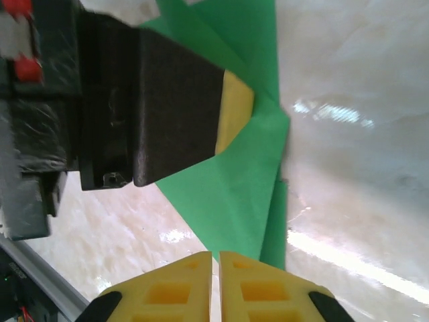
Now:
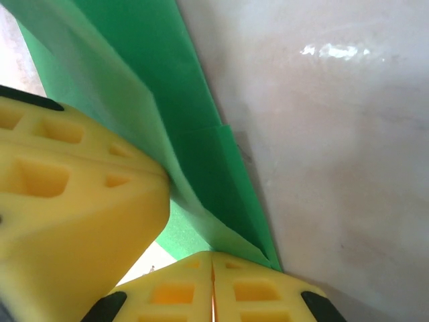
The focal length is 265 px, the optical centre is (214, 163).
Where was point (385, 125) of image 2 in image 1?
[360, 183]
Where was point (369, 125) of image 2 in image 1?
[354, 183]
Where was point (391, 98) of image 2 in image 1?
[362, 173]
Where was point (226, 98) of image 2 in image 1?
[286, 164]
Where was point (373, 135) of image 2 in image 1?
[355, 187]
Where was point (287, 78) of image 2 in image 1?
[319, 160]
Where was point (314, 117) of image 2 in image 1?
[331, 177]
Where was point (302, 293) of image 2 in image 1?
on the gripper
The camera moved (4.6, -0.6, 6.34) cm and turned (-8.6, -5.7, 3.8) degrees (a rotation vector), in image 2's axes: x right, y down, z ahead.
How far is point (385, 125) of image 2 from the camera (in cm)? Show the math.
Same point in image 1: (360, 183)
Lens distortion: small
Corrected for the turn = (360, 183) rotated by (8.6, 5.7, -3.8) degrees = (397, 132)
Disparity in x = 397 - 385 = 12 px
Pixels from centre = 397 - 214 = 183 px
Depth = (focal length * move right - pixels from centre * move ahead) / disparity = (265 * 4.6 - 183 * 6.34) / 12 = (1219 - 1160.22) / 12 = 58.78 / 12 = 4.9 cm
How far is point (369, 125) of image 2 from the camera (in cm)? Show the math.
Same point in image 1: (354, 183)
Lens distortion: small
Corrected for the turn = (354, 183) rotated by (8.6, 5.7, -3.8) degrees = (390, 132)
Disparity in x = 390 - 369 = 21 px
Pixels from centre = 390 - 214 = 176 px
Depth = (focal length * move right - pixels from centre * move ahead) / disparity = (265 * 4.6 - 176 * 6.34) / 21 = (1219 - 1115.84) / 21 = 103.16 / 21 = 4.9 cm
